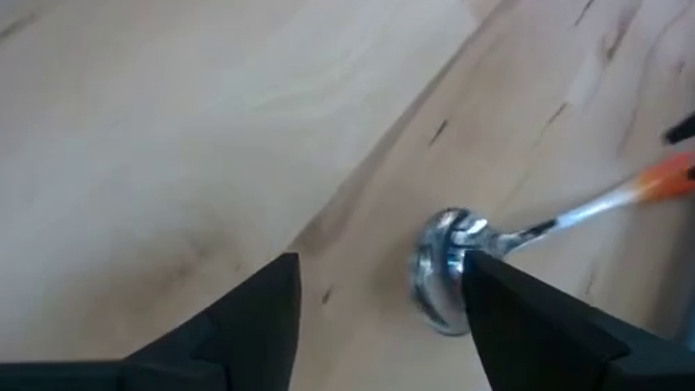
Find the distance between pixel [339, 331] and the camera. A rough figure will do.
Around 12 centimetres
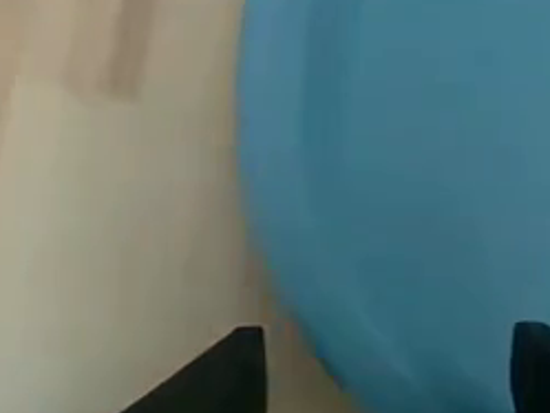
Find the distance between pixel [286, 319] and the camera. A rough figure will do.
Around 12 centimetres
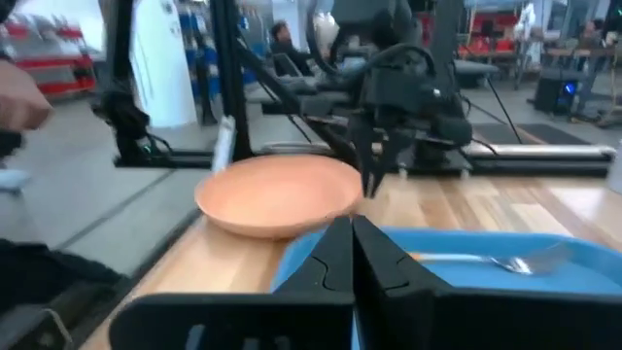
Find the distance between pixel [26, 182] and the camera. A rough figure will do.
Around 278 centimetres
